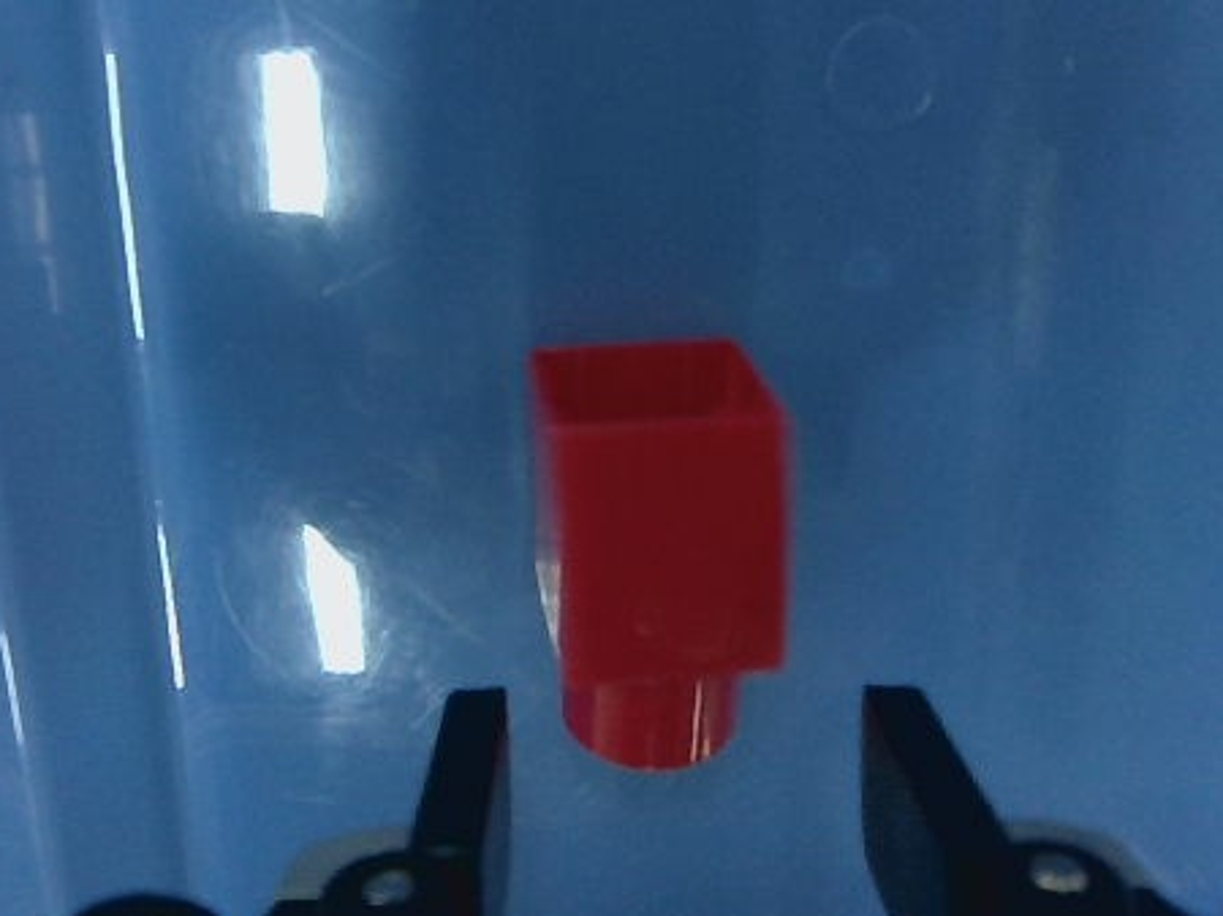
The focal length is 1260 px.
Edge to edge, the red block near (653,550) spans 3.0 cm.
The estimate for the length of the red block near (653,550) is 5.9 cm.
